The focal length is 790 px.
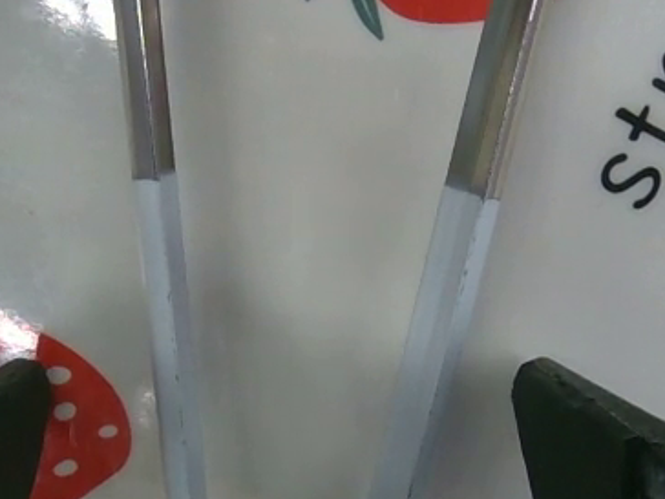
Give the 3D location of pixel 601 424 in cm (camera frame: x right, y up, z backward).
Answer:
(3.7, -2.5, -11.1)

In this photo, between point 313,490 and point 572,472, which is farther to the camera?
point 313,490

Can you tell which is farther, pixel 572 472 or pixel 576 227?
pixel 576 227

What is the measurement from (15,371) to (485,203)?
8.9 cm

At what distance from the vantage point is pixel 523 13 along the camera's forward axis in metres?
0.14

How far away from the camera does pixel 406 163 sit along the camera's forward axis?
5.77 inches

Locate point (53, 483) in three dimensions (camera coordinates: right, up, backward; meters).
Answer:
(-0.056, -0.047, -0.154)

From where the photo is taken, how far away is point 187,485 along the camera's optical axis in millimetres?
152

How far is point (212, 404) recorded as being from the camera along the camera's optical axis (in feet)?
0.50

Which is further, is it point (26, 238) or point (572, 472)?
point (26, 238)

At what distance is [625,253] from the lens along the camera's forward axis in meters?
0.15

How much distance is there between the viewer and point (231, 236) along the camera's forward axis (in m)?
0.15

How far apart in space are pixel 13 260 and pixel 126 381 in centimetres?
3.1

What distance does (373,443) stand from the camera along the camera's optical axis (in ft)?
0.51

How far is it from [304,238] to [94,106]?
0.04 metres

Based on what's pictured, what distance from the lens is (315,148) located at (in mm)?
145

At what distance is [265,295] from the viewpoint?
0.15 m

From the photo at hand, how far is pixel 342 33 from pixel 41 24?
5.4cm

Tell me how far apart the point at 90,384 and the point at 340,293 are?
0.05 metres

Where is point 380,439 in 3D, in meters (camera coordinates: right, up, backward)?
(0.009, -0.038, -0.155)

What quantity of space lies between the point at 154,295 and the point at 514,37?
0.264ft
